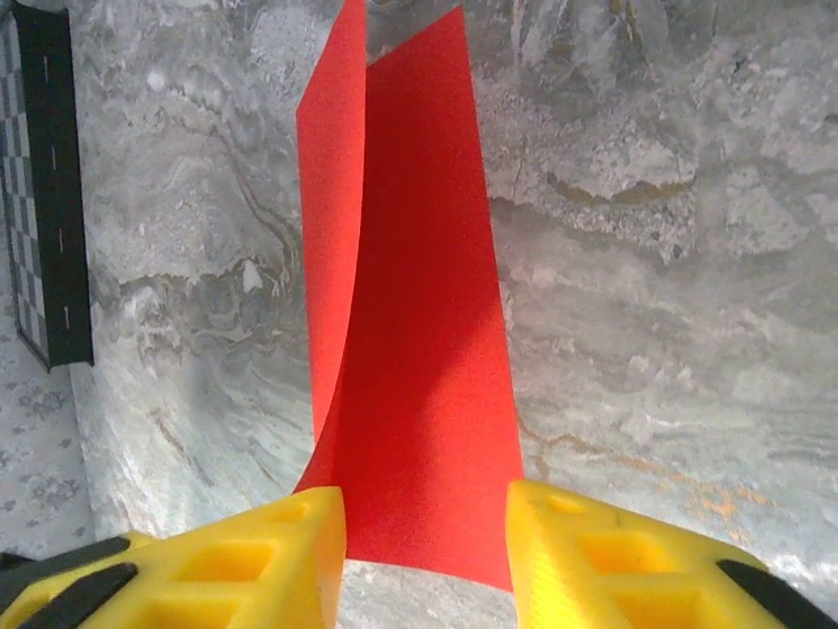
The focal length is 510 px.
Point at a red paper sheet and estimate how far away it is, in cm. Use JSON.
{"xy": [417, 429], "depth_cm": 19.0}
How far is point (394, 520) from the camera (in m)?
0.20
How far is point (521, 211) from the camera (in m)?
0.16
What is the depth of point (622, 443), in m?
0.14
